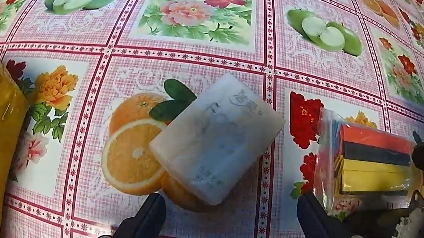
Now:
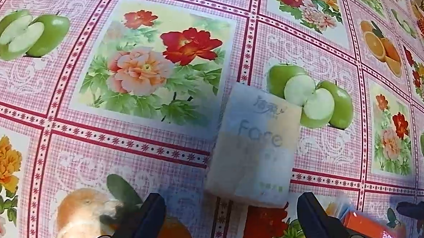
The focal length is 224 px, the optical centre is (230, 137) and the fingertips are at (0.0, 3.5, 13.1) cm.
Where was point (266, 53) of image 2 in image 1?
[282, 2]
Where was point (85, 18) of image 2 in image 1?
out of view
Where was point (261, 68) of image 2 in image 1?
[281, 11]
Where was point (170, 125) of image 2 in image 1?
[217, 43]
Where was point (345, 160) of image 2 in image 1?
[363, 79]
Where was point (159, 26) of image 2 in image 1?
out of view
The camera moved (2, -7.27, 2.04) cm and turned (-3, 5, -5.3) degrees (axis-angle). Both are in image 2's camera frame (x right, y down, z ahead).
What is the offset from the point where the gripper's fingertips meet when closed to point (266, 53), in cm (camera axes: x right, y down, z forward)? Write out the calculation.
Match in image 1: (282, 2)
Lens distortion: too large to triangulate
Depth ≈ 16.3 cm
Right of the camera ≈ 2.7 cm
Down from the camera ≈ -6.5 cm
Offset = (right, down, depth) − fingertips = (2.7, -6.5, 16.3) − (0.0, 3.5, 13.1) = (2.7, -10.0, 3.2) cm
Is that point where the fingertips would close? no
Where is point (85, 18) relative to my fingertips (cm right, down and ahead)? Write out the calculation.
Match in image 1: out of view, so can't triangulate
Depth ≈ 12.5 cm
Right of the camera ≈ -11.0 cm
Down from the camera ≈ -9.0 cm
Offset = (right, down, depth) − fingertips = (-11.0, -9.0, 12.5) − (0.0, 3.5, 13.1) = (-11.0, -12.5, -0.6) cm
Is that point where the fingertips would close? no
